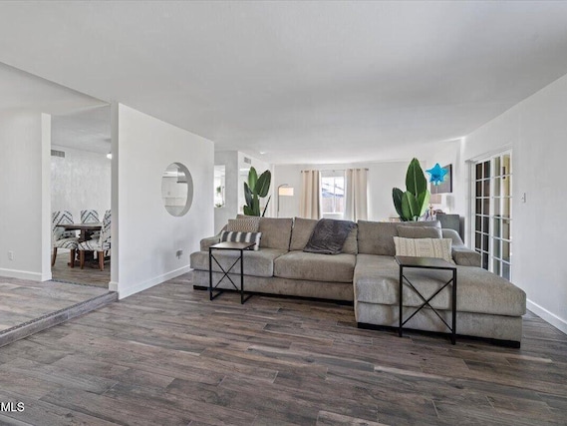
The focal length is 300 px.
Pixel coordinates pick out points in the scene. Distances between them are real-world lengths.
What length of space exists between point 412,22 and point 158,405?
2.80 m

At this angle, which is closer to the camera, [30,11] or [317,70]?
[30,11]

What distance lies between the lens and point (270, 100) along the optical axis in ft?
11.2

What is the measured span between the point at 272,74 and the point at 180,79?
2.85 feet

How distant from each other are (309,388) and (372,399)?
377 mm

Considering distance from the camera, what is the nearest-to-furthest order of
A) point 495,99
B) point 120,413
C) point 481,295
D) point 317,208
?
point 120,413, point 481,295, point 495,99, point 317,208

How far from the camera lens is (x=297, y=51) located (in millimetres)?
2289

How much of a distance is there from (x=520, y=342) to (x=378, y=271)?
1.21 meters

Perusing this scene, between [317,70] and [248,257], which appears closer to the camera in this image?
[317,70]

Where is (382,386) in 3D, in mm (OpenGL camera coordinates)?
(627, -1109, -1953)

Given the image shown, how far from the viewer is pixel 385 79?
284 centimetres

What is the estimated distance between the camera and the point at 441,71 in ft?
8.81

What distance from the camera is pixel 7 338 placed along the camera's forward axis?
7.79ft

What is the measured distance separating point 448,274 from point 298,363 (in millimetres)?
1605

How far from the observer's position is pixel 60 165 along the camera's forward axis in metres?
5.95

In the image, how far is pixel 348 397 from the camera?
6.02 feet

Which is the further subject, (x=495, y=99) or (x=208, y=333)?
(x=495, y=99)

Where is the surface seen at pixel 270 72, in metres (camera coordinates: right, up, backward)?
(-0.12, 1.25, -2.66)

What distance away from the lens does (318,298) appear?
143 inches

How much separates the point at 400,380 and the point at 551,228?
227cm

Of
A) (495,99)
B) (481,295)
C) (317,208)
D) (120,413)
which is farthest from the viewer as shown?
(317,208)

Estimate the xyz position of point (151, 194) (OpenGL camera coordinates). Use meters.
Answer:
(-1.85, 0.27, -4.13)

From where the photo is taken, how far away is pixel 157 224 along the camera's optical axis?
4.27 m
